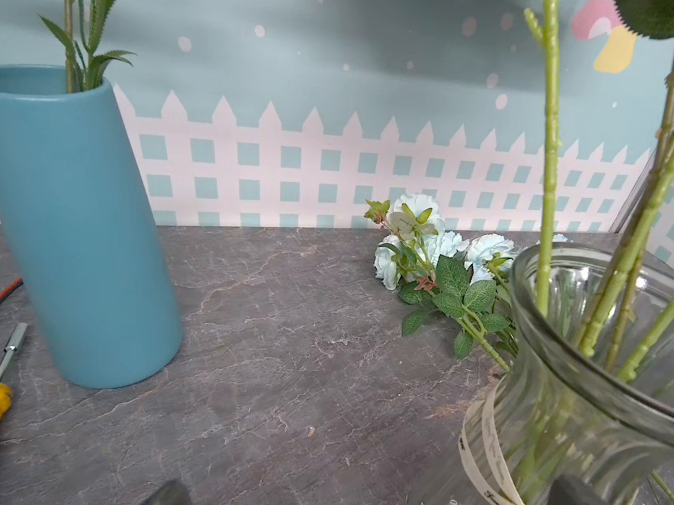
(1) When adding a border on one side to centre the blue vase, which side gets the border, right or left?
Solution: Left
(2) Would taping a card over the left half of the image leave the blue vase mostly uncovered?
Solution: No
